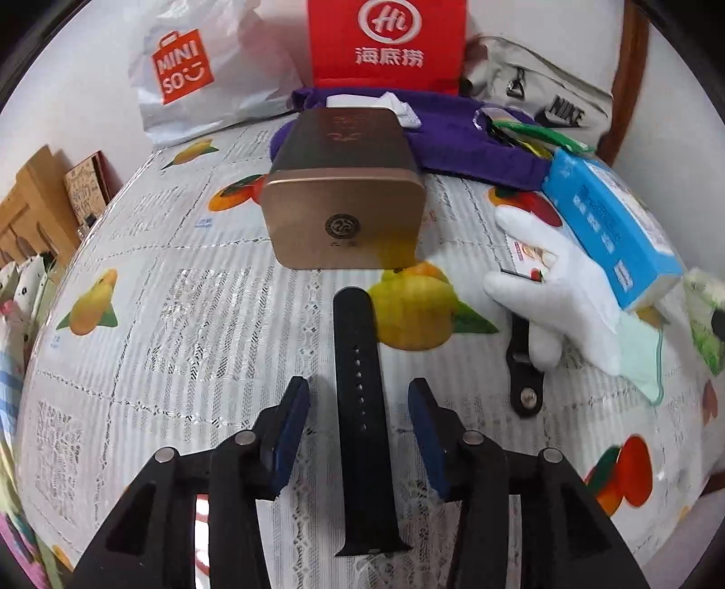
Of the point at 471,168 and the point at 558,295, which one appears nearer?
the point at 558,295

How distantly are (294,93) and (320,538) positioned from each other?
1.407ft

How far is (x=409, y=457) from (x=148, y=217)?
0.29 meters

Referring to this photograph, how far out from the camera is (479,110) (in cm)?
28.0

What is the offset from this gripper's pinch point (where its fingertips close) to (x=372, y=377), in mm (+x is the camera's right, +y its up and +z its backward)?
(7, 6, 7)

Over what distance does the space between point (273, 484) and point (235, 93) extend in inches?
15.96

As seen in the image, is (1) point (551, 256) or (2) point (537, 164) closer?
(1) point (551, 256)

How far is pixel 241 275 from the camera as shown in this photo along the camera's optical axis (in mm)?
159

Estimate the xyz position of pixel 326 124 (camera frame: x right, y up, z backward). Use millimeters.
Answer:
(-20, 121, -147)

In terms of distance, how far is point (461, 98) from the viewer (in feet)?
0.99

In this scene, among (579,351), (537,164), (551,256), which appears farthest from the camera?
(537,164)

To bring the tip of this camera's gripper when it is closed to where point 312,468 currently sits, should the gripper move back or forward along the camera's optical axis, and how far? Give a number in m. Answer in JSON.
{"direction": "back", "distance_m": 0.025}

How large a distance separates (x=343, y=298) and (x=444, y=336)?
0.187 ft

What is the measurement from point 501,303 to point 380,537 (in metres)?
0.13

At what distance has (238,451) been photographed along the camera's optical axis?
6.9 centimetres

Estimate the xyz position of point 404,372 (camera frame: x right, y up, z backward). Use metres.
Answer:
(0.022, -0.027, -0.129)

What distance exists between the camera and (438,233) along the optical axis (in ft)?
0.60

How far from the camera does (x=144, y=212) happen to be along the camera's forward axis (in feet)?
0.67

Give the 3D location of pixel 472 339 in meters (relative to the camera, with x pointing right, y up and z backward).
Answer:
(0.061, -0.013, -0.139)

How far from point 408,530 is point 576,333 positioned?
131 millimetres

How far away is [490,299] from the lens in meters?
0.15

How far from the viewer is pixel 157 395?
0.12 metres

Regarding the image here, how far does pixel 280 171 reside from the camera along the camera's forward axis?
11.6 cm

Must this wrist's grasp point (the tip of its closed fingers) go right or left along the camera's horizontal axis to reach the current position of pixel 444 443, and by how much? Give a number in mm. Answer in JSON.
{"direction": "right", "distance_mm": 26}

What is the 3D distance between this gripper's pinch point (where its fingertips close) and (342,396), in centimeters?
1.3

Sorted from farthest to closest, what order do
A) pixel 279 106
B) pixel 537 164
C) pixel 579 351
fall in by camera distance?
1. pixel 279 106
2. pixel 537 164
3. pixel 579 351
